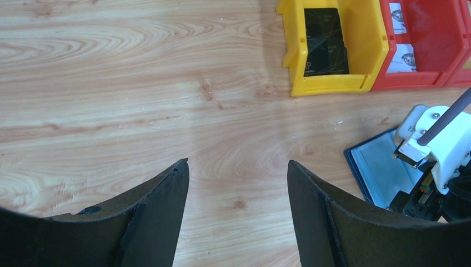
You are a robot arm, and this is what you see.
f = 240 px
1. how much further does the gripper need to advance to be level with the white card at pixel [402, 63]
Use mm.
Around 258 millimetres to go.
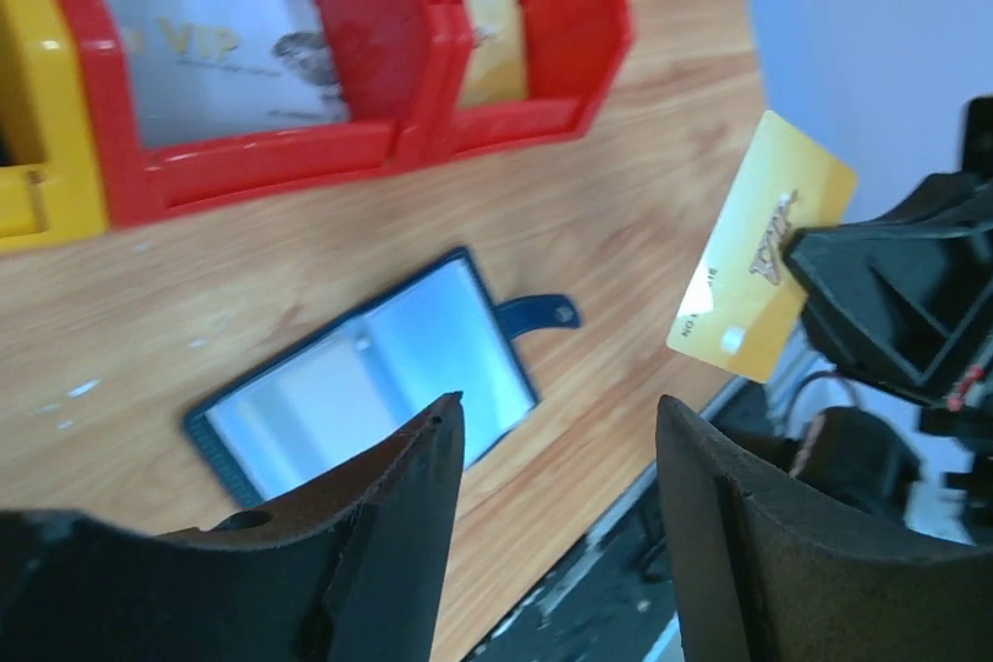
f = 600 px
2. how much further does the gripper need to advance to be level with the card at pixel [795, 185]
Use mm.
Around 84 millimetres to go.
